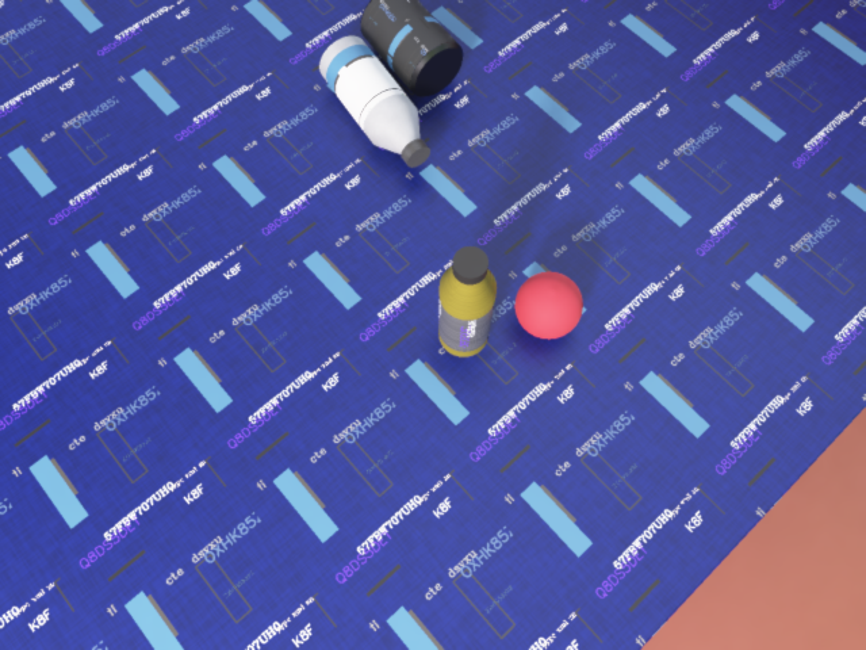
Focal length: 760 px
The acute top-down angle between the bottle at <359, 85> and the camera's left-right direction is 57°.
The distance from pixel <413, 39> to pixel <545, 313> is 0.35 m.
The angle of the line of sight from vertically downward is 23°.
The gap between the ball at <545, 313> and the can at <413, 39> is 0.27 m.
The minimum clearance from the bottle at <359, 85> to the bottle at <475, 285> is 0.17 m.
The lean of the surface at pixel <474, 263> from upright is 90°.
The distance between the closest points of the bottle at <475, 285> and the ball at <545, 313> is 0.03 m.
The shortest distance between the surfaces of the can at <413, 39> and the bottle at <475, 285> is 0.26 m.
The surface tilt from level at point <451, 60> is 90°.
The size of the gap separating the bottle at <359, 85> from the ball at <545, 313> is 0.19 m.
